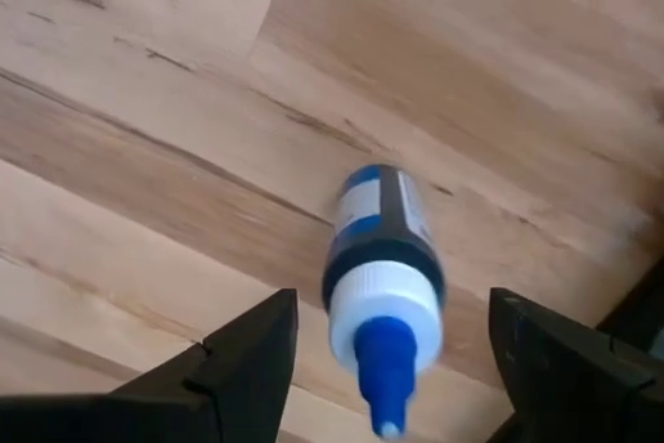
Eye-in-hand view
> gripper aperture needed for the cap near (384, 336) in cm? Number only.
1.1
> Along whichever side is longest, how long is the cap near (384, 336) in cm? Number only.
2.5
